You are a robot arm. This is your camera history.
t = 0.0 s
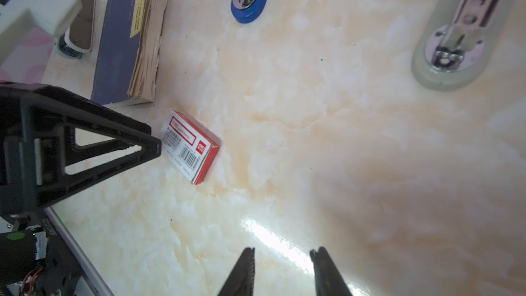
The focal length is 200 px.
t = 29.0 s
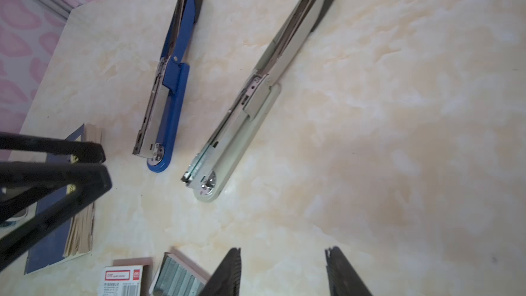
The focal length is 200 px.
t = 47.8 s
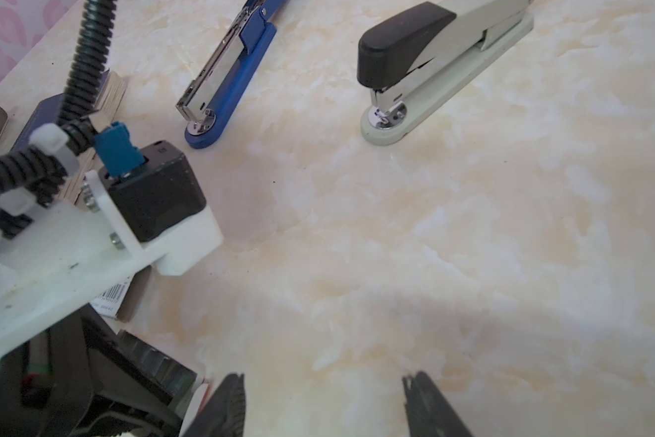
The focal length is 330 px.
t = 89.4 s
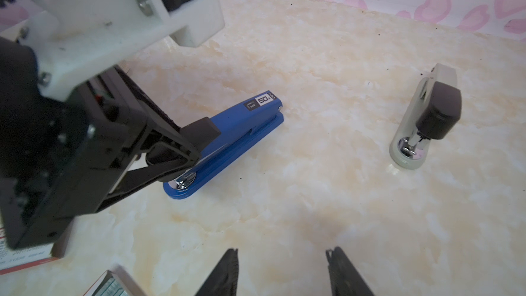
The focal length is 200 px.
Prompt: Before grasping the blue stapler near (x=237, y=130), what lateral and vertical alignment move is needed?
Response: left by 0.044 m, up by 0.009 m

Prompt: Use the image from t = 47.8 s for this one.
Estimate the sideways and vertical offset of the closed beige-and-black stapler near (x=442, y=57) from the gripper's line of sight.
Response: right by 0.085 m, up by 0.067 m

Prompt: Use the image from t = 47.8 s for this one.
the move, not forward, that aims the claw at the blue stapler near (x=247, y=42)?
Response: left by 0.071 m, up by 0.071 m

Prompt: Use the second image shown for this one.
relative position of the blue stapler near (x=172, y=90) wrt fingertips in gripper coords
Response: left by 0.152 m, up by 0.026 m, forward by 0.223 m

